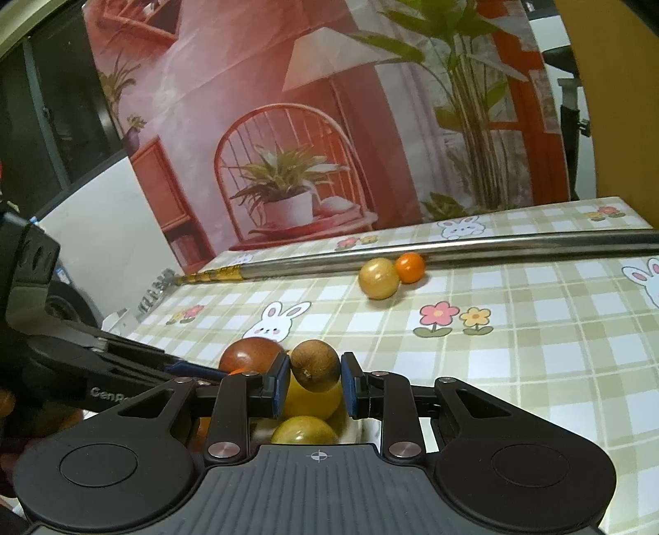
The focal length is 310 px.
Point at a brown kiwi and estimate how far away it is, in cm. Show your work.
Position in the image: (314, 359)
Edges: (312, 340), (318, 392)
Size in the image = √((318 - 312)² + (392 - 340)²) = 52 px
Real size ≈ 2.4 cm
Depth = focal length · real size / size in the image = 310 · 2.4 / 52 = 14.3 cm
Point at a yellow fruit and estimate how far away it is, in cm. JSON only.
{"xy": [298, 429], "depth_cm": 17.7}
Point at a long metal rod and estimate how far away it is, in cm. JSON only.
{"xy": [547, 246], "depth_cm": 27.2}
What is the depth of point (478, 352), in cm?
22.7
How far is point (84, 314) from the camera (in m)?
1.23
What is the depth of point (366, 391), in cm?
10.1
